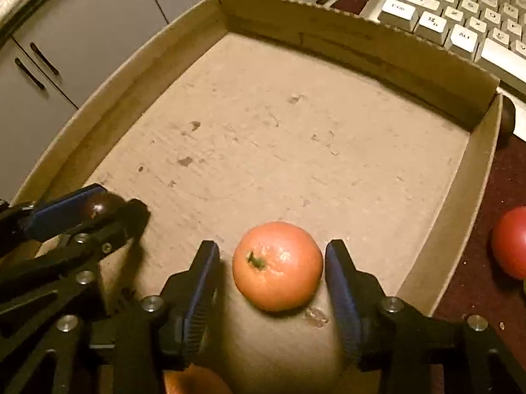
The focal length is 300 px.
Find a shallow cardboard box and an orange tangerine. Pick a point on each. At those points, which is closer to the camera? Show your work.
Shallow cardboard box: at (351, 26), depth ~ 15.0 cm
Orange tangerine: at (277, 265), depth ~ 10.0 cm
Depths: 10.0 < 15.0
Closer: orange tangerine
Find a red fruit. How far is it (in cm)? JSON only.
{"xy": [520, 242], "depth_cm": 9.0}
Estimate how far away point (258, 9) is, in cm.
18.0
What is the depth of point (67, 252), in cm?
9.0
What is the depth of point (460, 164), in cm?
13.3
